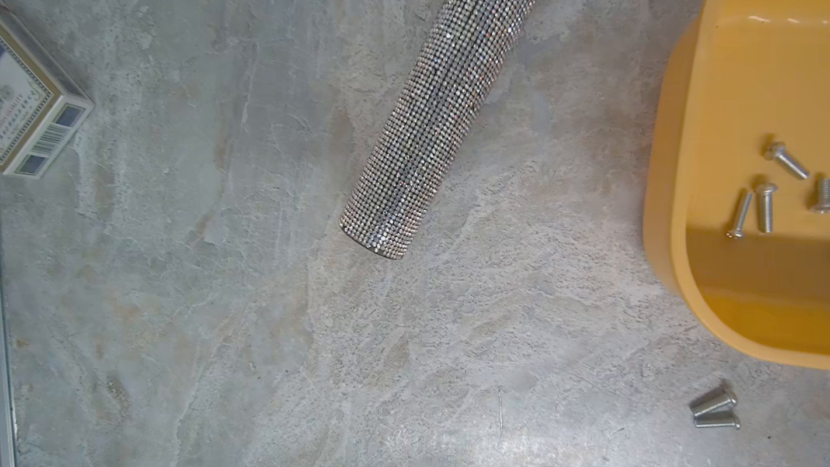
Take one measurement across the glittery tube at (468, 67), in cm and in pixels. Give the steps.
Actual size ≈ 3.5 cm
Edge pixels: (425, 44), (493, 80)
Size in the image = √((493 - 425)² + (80 - 44)²) = 77 px
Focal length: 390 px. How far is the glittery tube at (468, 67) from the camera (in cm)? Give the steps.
Distance = focal length × actual size / size in the image = 390 × 3.5 / 77 = 17.7 cm
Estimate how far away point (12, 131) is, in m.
0.216
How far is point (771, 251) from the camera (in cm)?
20.6
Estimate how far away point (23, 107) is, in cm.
21.4
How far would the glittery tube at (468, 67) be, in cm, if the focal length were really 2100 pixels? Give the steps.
Distance = focal length × actual size / size in the image = 2100 × 3.5 / 77 = 95.5 cm
